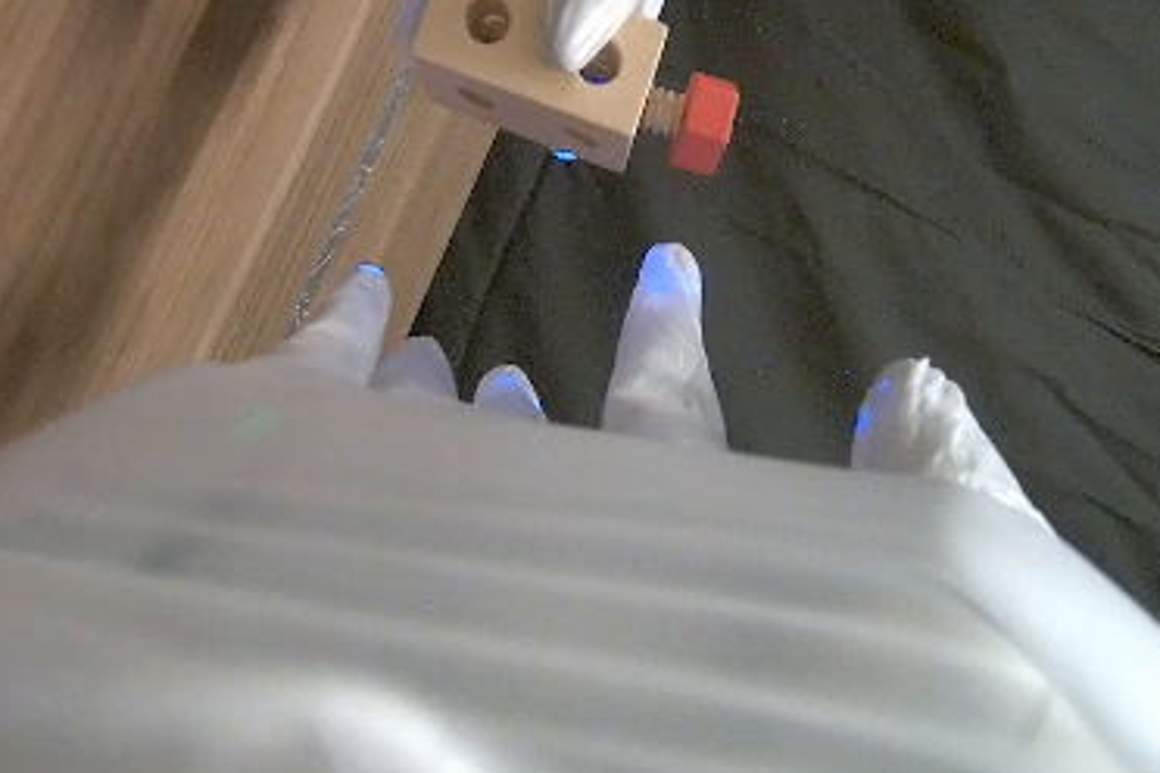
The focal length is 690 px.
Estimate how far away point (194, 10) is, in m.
0.23
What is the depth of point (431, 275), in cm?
65.4
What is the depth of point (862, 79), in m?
0.71
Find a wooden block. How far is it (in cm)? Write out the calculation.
Location: (491, 76)
Endpoints: (424, 17), (643, 99)
Apparent size = √((643 − 424)² + (99 − 17)²) = 234 px
Real size ≈ 6.0 cm
Distance = focal length × real size ÷ apparent size = 690 × 6.0 ÷ 234 = 17.7 cm
